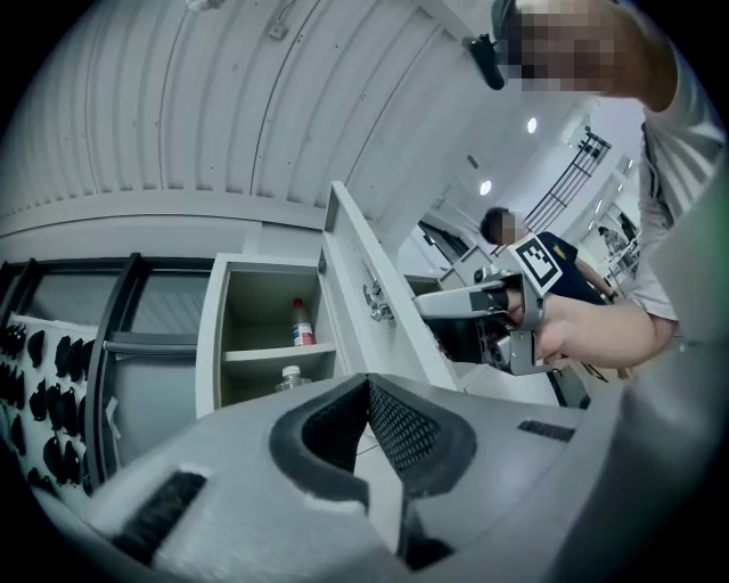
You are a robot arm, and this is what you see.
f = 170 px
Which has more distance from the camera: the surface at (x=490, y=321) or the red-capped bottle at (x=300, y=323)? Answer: the red-capped bottle at (x=300, y=323)
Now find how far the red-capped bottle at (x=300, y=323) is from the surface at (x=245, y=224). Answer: 0.98 meters
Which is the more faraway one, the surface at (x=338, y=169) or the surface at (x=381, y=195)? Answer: the surface at (x=381, y=195)
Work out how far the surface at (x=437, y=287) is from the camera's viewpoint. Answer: 0.83 meters
